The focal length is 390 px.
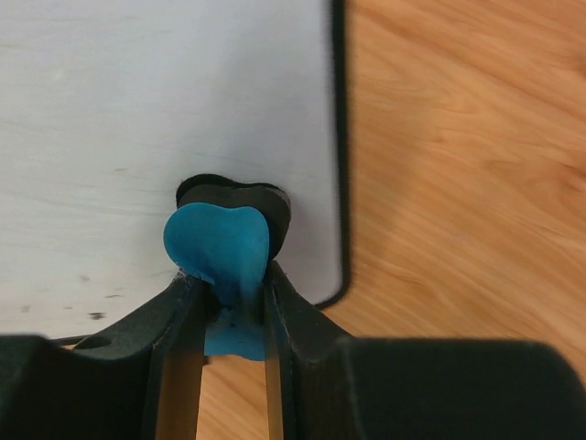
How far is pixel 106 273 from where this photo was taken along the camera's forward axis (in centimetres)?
15.3

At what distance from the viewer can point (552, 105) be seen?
0.239 meters

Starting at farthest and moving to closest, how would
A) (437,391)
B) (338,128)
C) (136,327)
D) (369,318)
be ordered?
1. (369,318)
2. (338,128)
3. (136,327)
4. (437,391)

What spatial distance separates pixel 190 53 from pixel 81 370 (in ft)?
0.280

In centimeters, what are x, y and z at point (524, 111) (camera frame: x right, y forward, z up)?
(13.2, 23.8, 6.2)

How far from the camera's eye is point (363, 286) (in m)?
0.217

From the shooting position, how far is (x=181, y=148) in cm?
11.8

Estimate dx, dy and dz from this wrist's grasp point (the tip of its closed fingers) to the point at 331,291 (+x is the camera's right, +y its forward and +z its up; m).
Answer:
(0.038, 0.029, -0.013)

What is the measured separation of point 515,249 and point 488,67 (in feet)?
0.356

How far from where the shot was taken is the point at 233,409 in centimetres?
20.4

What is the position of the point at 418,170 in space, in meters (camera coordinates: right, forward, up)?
(0.070, 0.230, 0.028)

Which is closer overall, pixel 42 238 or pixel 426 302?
pixel 42 238

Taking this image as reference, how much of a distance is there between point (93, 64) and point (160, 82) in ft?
0.058

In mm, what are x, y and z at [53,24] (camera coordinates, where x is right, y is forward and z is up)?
(-59, 90, 48)

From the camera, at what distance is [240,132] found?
0.117 meters

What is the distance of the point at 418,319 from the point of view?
214mm

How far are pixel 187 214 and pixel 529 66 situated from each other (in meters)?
0.232

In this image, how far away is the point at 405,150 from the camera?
232 mm

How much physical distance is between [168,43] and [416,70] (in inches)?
7.24

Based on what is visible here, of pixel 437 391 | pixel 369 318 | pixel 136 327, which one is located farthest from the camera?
pixel 369 318

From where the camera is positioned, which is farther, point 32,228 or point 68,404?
point 32,228

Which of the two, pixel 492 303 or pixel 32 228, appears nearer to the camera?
pixel 32 228

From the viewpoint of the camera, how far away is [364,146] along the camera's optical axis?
233 mm

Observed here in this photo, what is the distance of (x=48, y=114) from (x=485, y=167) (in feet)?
0.711

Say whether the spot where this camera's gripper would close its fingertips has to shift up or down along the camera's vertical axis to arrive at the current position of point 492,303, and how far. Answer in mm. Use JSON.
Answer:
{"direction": "down", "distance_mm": 25}

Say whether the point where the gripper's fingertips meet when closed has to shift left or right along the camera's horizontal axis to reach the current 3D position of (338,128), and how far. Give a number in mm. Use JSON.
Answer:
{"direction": "right", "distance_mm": 35}

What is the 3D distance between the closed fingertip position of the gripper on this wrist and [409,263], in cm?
11.0
